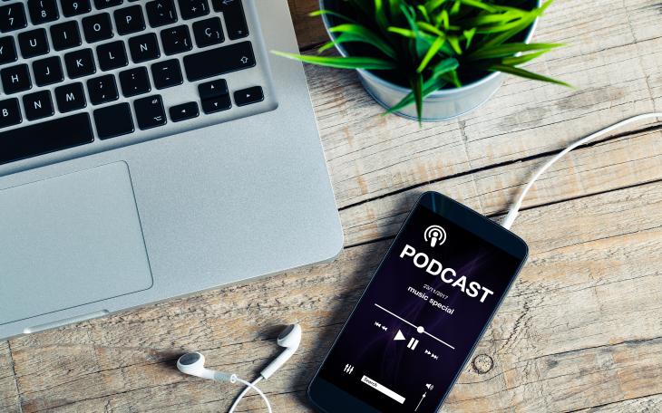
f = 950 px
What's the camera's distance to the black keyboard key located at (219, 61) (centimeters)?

56.2 cm.

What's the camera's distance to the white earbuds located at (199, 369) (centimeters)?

58.6 cm.

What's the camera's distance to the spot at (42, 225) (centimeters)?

57.4 cm.

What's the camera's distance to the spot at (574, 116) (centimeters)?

59.4 cm.

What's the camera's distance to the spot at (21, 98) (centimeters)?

57.0 cm.

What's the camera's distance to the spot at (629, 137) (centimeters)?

59.4 cm.

